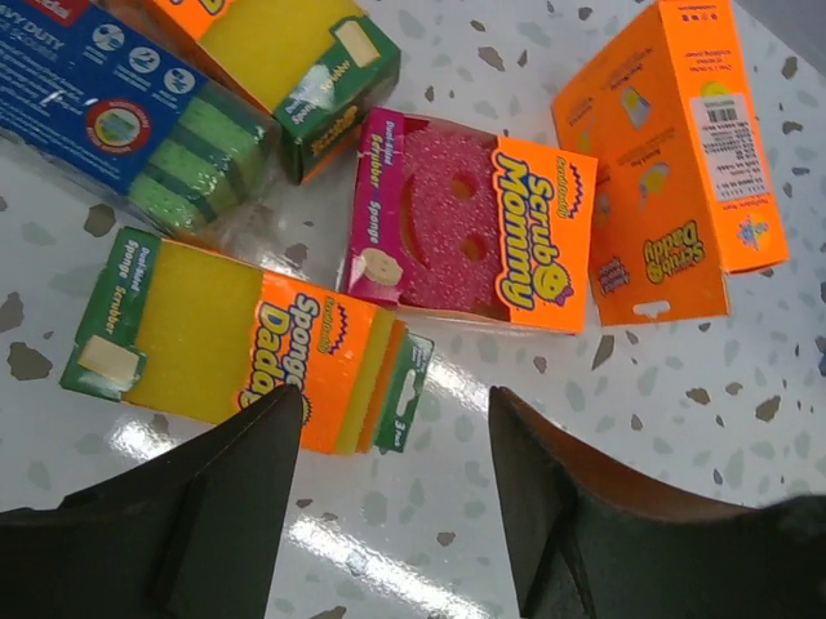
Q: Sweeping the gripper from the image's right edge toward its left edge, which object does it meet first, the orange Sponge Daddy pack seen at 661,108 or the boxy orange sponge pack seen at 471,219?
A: The orange Sponge Daddy pack.
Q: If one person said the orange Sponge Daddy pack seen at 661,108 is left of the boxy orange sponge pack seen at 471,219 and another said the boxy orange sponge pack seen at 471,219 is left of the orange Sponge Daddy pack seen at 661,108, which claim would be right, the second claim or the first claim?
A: The second claim.
